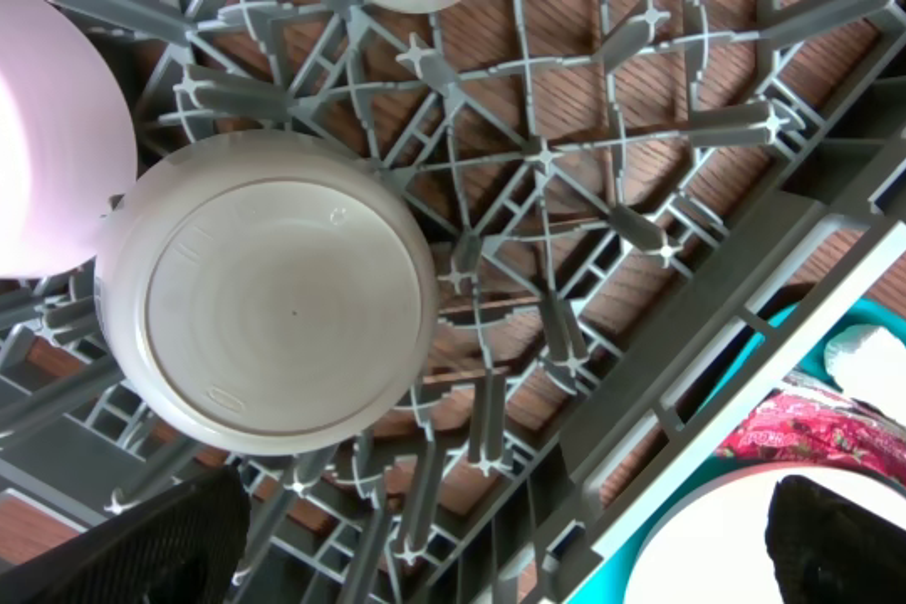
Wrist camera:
I'm teleoperating. How do I nudge the gripper in its own frame to get to the pink bowl at column 32, row 151, in millimetres? A rough figure will do. Spell it out.
Left one hundred sixty-seven millimetres / up thirty-seven millimetres / forward one hundred twenty-three millimetres.

Would you need to slide right to line up with the upturned grey-blue bowl at column 274, row 311?
Nope.

how far ahead along the gripper direction is the upturned grey-blue bowl at column 274, row 311
I need it in millimetres. A rough figure will do. Spell it out.
Eighty-two millimetres.

